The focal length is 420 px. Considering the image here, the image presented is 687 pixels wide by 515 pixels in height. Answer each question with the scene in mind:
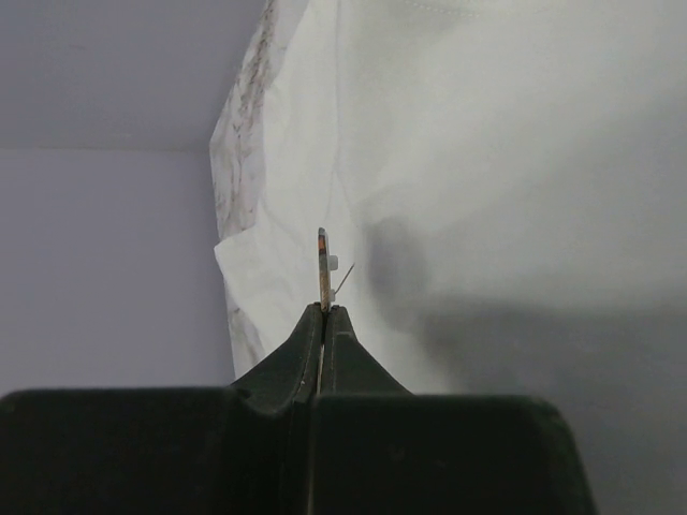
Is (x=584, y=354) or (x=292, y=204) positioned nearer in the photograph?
(x=584, y=354)

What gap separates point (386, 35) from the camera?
0.135 metres

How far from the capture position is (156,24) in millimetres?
302

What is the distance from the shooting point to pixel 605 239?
0.090 m

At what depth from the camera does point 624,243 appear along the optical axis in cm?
8.6

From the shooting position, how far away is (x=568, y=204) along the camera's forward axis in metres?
0.097

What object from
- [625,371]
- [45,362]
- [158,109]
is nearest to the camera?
[625,371]

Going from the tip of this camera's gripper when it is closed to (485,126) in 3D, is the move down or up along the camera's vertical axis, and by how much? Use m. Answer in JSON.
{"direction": "up", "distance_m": 0.057}

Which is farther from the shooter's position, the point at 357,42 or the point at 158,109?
the point at 158,109

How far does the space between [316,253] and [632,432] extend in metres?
0.174

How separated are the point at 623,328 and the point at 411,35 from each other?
10.5 centimetres

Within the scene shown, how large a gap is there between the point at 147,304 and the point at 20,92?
25.8 centimetres

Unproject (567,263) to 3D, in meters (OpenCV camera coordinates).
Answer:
(0.052, 0.000, 0.099)

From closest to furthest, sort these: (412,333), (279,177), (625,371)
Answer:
(625,371), (412,333), (279,177)

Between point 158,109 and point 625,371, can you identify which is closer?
point 625,371

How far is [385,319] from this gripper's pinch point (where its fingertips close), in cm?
3.7

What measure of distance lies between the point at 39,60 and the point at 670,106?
0.413 meters

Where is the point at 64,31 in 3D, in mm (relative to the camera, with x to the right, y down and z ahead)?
(-202, -166, 298)

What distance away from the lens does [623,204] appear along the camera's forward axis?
3.38 inches

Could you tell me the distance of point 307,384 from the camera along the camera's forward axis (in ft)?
0.263

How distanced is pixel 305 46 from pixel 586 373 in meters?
0.187

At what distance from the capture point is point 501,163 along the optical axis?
4.48 inches

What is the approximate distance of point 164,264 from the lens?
1.761ft

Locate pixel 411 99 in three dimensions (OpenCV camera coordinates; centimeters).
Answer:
(2.3, -5.7, 14.6)

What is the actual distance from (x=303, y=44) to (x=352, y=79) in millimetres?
78

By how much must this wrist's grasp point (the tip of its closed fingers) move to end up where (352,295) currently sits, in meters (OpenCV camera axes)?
(0.009, -0.003, 0.054)

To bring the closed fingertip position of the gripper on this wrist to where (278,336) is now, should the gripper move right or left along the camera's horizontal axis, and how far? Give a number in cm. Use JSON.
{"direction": "left", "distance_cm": 4.2}
